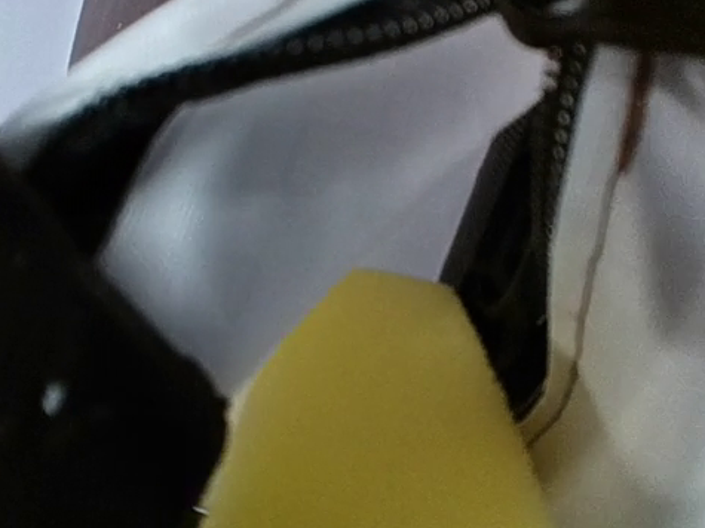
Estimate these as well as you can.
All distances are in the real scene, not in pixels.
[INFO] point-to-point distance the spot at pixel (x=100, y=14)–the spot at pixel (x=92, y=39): 3 centimeters
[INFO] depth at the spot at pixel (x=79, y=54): 45 centimeters
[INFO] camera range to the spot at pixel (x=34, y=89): 48 centimeters
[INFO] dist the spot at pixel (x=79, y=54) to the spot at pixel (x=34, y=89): 8 centimeters
